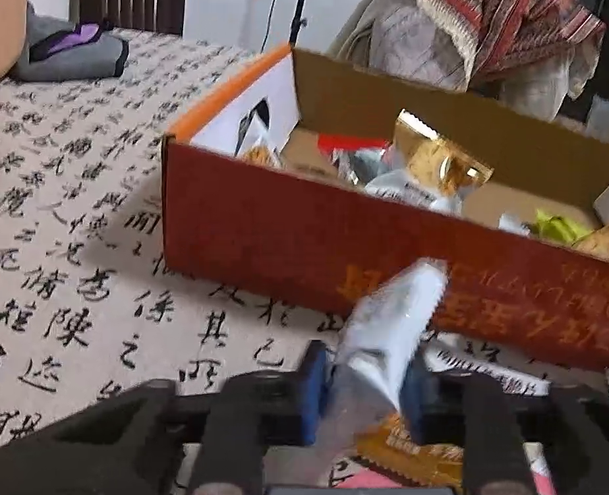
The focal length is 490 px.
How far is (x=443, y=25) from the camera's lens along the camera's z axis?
0.97 meters

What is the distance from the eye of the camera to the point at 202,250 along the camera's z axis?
23.3 centimetres

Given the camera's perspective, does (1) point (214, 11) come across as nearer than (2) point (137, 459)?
No

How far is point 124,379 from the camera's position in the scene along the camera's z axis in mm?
186

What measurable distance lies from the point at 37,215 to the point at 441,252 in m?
0.22

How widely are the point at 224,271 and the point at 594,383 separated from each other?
20.2 centimetres

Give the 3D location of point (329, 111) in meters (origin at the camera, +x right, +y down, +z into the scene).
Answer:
(0.020, -0.116, 0.412)

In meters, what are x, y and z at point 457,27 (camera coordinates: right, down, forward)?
(0.326, -0.485, 0.969)

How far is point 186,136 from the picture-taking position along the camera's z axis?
219mm

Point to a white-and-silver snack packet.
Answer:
[391, 331]

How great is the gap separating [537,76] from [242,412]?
4.041 ft

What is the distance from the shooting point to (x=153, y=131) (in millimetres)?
374

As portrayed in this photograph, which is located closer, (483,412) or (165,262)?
(483,412)

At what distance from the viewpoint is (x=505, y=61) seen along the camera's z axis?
3.278ft

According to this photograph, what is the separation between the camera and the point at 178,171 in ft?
0.69

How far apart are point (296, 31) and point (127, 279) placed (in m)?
1.59

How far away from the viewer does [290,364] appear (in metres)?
0.21

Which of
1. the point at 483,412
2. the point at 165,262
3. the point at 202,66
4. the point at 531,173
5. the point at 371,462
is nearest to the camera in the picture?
the point at 483,412
